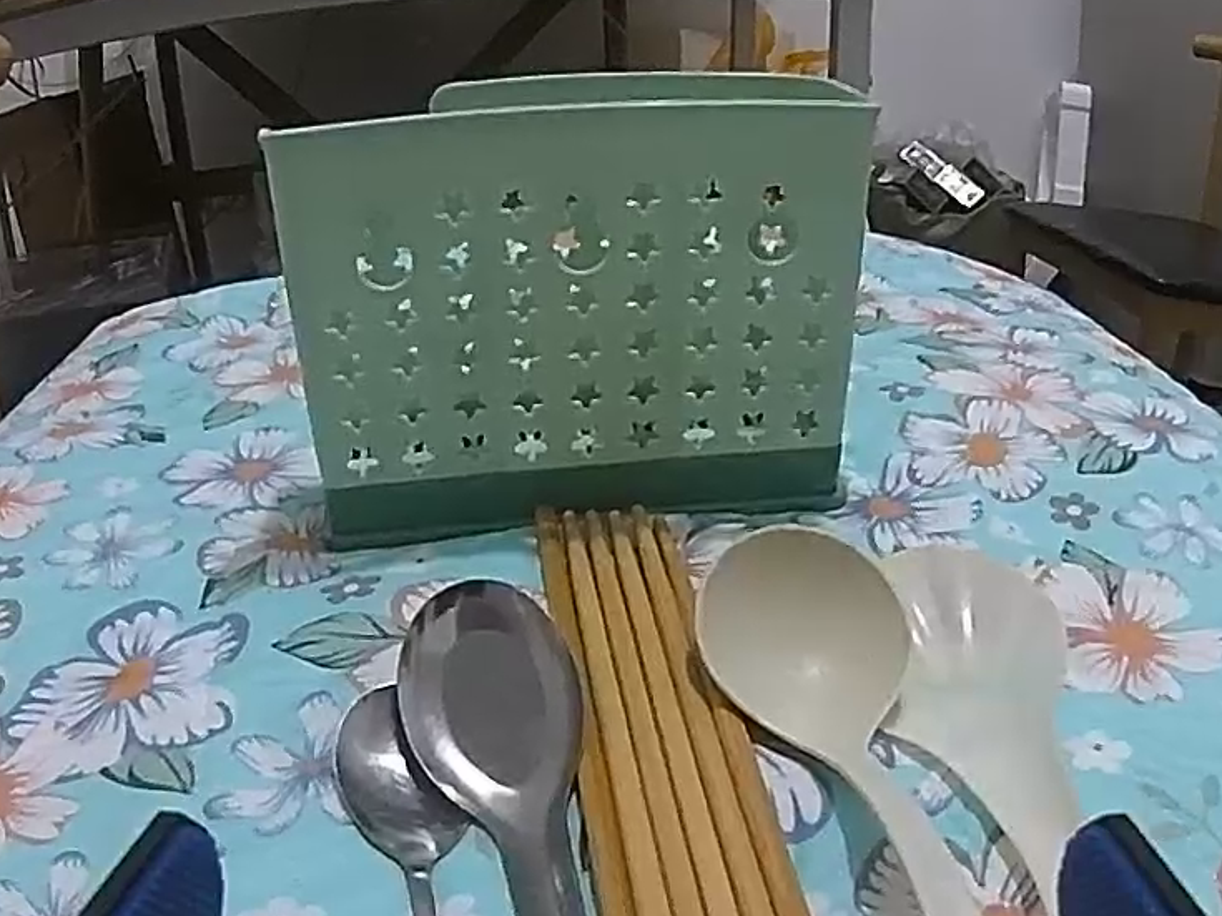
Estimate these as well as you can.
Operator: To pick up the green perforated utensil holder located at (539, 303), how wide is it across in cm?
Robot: 17.0 cm
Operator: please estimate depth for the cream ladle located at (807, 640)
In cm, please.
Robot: 24.8 cm
